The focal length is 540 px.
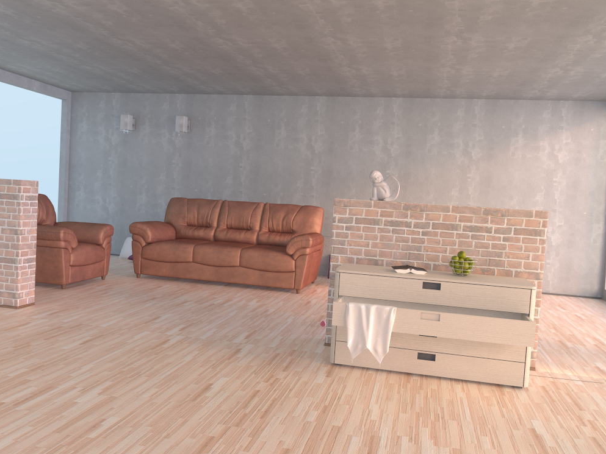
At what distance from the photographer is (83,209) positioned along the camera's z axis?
8.37 meters

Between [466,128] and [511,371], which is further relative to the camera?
[466,128]

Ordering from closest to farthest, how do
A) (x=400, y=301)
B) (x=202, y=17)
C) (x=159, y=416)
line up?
(x=159, y=416) < (x=400, y=301) < (x=202, y=17)

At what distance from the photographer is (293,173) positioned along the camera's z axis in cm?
763

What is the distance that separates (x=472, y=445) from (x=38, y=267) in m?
4.52

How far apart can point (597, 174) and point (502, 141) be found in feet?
3.97

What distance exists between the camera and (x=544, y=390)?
10.4 feet

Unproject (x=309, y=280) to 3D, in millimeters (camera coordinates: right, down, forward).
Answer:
(77, 621, 6258)

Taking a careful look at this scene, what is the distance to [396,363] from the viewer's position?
10.9 ft

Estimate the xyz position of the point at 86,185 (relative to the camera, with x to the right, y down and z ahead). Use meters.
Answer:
(-3.34, -0.64, 8.34)

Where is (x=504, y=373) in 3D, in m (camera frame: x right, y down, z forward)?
(1.18, 0.86, 3.19)

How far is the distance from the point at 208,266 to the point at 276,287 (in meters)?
0.82

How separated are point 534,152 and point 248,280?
4.00m

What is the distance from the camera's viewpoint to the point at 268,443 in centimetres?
229

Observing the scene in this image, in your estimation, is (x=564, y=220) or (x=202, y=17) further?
(x=564, y=220)

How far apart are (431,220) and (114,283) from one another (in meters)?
3.73

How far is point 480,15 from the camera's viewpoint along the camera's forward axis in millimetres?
4001

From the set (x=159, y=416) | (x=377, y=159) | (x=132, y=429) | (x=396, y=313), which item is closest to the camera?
(x=132, y=429)

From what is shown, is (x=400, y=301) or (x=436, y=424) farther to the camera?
(x=400, y=301)

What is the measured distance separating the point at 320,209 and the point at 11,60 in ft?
13.4

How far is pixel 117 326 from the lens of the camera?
13.3 ft

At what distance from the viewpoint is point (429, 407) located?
2.81 metres

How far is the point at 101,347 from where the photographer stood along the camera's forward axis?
350 cm
